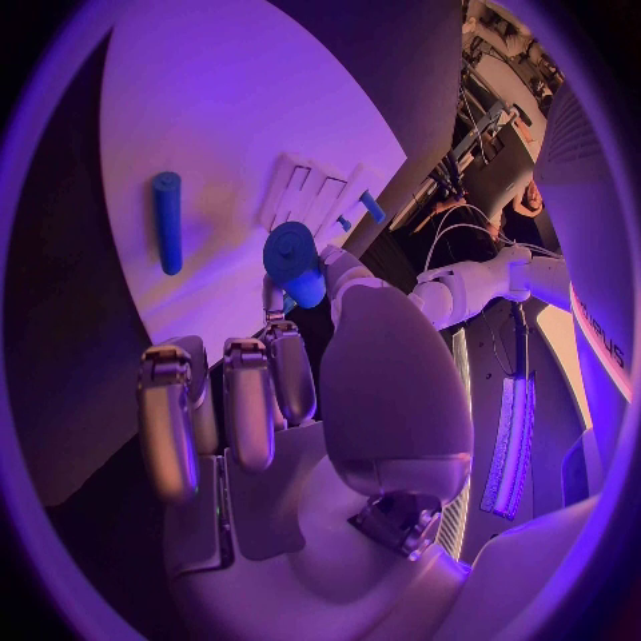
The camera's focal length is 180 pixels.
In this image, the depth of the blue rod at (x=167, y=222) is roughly 0.064 meters.
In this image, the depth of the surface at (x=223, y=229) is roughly 0.117 meters.
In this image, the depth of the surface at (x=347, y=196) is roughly 0.208 meters.
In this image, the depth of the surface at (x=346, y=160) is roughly 0.157 meters.
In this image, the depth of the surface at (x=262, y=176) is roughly 0.108 meters.
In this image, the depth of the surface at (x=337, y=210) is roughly 0.216 meters.
